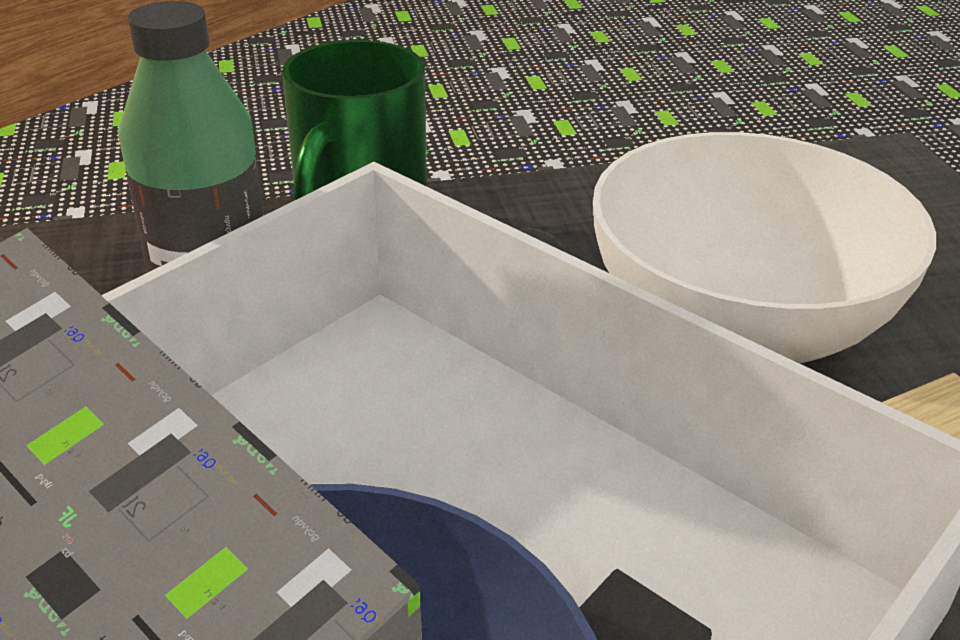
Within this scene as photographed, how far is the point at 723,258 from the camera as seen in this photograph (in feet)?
1.856

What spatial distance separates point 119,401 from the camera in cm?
24.4

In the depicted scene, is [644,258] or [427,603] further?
[644,258]

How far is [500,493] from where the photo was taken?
432mm

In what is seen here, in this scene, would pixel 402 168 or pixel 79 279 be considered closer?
pixel 79 279

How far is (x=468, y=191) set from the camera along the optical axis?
0.631 metres

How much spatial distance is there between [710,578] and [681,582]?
11mm

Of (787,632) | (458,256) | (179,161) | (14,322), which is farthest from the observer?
(458,256)

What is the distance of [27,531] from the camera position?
221 mm

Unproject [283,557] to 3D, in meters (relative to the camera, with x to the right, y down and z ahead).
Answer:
(-0.040, 0.049, 0.218)

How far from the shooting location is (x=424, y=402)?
0.476 meters

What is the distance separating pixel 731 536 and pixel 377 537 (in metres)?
0.144

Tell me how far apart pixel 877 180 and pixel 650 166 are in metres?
0.112

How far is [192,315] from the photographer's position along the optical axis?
44.9cm

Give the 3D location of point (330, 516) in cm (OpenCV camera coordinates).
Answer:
(-3.2, 4.2, 22.5)

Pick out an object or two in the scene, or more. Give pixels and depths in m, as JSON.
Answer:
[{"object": "bottle", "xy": [184, 138], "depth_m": 0.431}]

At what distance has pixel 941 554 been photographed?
0.317 metres

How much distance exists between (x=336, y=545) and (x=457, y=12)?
332.7 cm
